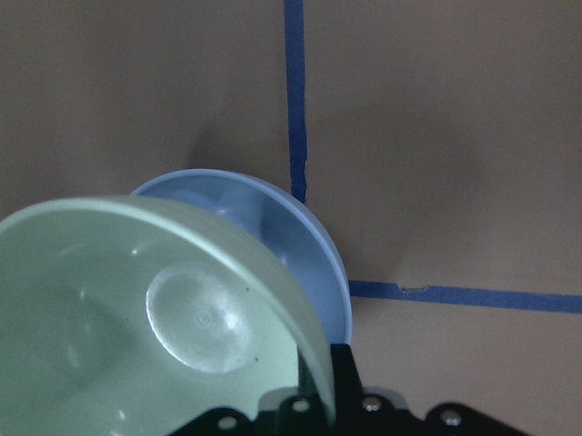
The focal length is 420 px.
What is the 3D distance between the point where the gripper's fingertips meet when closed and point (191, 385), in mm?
71

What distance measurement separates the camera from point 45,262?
0.157 m

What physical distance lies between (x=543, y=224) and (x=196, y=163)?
189 millimetres

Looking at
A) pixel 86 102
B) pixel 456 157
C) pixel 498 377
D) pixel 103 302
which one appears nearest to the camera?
pixel 103 302

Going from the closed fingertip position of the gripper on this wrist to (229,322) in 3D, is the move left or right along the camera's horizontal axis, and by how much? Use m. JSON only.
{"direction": "left", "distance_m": 0.040}

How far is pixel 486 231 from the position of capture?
0.216 m

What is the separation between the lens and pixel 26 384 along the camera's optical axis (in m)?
0.164

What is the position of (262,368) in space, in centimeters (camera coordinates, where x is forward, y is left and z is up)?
(18.5, 1.3, -6.6)

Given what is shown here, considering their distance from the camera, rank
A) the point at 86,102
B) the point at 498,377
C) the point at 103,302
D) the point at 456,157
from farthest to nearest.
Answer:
the point at 86,102
the point at 498,377
the point at 456,157
the point at 103,302

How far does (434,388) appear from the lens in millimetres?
245

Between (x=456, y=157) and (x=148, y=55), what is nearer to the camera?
(x=456, y=157)

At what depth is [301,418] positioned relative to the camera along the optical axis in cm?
10.8

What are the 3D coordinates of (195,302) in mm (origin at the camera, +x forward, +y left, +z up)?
(189, 44, -38)

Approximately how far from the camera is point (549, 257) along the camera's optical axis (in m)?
0.210

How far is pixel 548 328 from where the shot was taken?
219 millimetres

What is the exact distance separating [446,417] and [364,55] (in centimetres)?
16.8

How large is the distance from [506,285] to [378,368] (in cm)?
8.7

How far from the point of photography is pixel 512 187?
207mm

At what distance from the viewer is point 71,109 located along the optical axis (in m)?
0.266

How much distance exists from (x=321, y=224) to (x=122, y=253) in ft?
0.354

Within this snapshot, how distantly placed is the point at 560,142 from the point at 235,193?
0.527 feet

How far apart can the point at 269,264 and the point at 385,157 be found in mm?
107

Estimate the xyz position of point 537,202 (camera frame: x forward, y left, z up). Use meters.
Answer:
(0.206, -0.119, 0.008)

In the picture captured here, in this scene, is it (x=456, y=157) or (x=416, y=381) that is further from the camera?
(x=416, y=381)

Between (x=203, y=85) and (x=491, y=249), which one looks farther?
(x=203, y=85)

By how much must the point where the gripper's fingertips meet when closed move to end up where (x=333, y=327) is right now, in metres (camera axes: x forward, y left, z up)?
(0.069, -0.010, -0.002)

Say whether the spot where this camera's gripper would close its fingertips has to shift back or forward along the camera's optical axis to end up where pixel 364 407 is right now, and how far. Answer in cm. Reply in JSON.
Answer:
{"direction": "back", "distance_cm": 4.8}
